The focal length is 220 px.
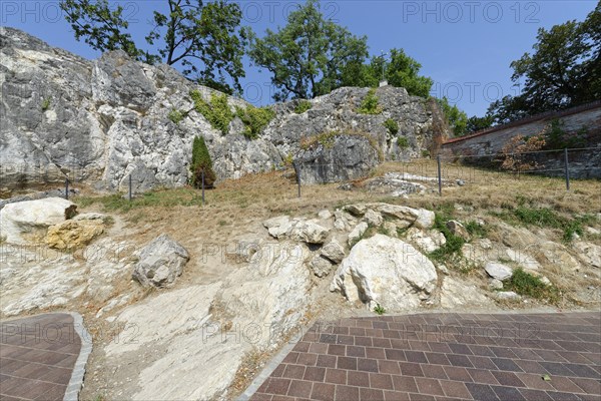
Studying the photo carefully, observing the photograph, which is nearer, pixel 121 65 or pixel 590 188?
pixel 590 188

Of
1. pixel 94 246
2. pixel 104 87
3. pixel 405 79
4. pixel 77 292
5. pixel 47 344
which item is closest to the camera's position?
pixel 47 344

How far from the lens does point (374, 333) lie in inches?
121

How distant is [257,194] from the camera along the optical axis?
9492mm

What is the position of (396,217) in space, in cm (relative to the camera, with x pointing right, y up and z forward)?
(215, -37, 503)

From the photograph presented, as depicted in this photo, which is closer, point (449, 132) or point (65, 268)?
point (65, 268)

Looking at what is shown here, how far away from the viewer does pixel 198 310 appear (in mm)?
3840

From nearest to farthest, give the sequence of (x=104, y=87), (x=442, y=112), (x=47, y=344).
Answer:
(x=47, y=344)
(x=104, y=87)
(x=442, y=112)

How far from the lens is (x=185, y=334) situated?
349 cm

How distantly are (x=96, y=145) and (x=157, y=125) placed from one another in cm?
290

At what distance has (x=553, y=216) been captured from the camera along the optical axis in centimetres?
480

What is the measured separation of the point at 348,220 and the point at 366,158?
6.03 m

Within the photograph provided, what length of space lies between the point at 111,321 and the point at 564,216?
30.1 ft

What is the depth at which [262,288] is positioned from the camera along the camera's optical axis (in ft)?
12.8

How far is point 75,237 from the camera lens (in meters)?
5.92

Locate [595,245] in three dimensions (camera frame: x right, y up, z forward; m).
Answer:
(5.62, -0.85, 4.26)

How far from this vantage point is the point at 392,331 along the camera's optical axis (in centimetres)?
309

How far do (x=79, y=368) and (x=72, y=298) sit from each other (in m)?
2.54

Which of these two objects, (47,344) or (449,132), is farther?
(449,132)

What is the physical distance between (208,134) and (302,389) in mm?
13988

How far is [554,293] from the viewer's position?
3658 mm

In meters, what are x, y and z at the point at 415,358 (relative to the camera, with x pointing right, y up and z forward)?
(1.31, -1.81, 2.56)

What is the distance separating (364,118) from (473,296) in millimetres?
13405
